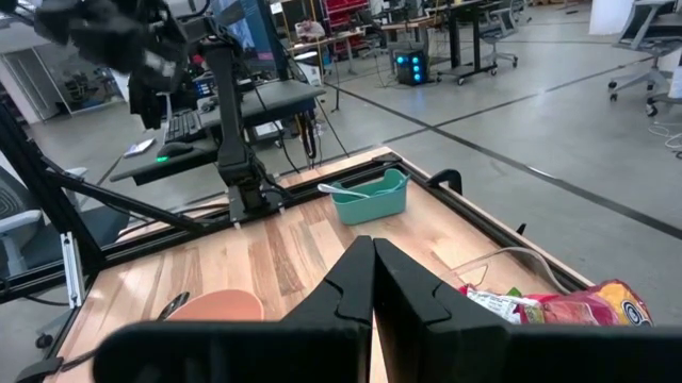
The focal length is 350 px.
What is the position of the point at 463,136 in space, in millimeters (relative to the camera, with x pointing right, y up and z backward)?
(1112, 518, -3172)

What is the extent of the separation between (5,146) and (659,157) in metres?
3.164

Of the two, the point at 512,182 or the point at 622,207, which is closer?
the point at 622,207

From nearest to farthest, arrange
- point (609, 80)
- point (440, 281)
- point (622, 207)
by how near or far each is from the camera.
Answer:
point (440, 281), point (622, 207), point (609, 80)

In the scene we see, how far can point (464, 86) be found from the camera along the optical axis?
4.572 metres

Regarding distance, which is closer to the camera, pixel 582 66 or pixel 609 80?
pixel 609 80

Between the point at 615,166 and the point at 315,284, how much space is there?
8.353 ft

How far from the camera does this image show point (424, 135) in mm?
3377

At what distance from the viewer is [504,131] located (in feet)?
10.202

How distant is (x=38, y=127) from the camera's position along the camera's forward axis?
526.5cm

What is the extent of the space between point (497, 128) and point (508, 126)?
0.356 feet

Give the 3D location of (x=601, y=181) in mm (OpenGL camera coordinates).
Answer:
(1644, 74, -2169)

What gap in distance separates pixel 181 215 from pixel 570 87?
4317 mm

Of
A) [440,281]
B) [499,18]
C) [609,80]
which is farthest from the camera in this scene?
[499,18]

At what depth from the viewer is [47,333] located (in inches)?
72.56

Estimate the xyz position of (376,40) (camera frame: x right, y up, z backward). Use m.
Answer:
(0.640, 2.801, -6.346)

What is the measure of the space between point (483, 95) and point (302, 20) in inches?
136.41

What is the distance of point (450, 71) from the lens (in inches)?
191.85

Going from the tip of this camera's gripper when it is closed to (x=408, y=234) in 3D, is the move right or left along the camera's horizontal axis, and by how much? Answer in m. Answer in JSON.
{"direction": "right", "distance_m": 0.113}

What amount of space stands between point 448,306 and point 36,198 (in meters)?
0.838

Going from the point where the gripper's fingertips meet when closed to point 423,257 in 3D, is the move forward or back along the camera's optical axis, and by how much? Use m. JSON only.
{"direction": "forward", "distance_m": 0.470}

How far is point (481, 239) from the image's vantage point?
0.588 m

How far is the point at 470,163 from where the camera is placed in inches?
106.96

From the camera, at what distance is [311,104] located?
1304 mm

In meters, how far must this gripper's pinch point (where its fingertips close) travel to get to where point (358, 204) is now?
0.571

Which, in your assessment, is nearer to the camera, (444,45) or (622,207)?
(622,207)

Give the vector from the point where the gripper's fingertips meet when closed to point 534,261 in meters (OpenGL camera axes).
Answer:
(0.271, -0.081, -0.393)
